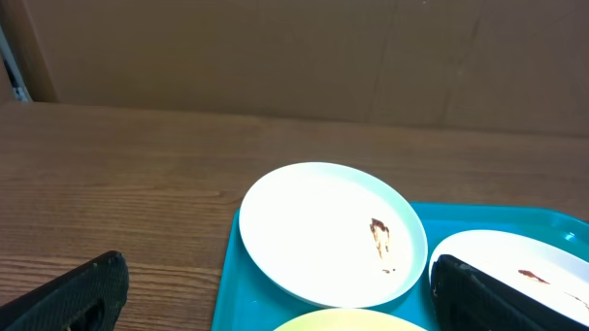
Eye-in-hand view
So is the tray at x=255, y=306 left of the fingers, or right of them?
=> left
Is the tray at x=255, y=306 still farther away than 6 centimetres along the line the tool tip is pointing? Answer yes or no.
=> yes
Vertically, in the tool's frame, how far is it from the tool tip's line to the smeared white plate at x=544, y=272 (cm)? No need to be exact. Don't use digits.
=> down: sixteen centimetres
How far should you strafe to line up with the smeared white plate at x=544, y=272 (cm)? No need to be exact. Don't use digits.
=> right: twenty-six centimetres
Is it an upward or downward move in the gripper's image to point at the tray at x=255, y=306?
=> down
